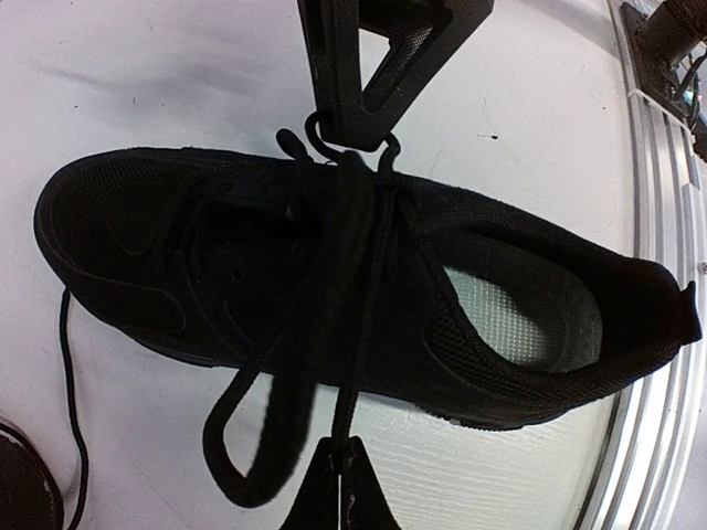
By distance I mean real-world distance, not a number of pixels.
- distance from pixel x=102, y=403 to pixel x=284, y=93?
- 21.6 cm
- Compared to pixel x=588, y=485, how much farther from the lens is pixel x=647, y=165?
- 7.1 cm
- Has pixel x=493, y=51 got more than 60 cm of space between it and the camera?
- nope
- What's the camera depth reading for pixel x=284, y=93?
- 22.8 cm
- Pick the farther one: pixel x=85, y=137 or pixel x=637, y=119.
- pixel x=637, y=119
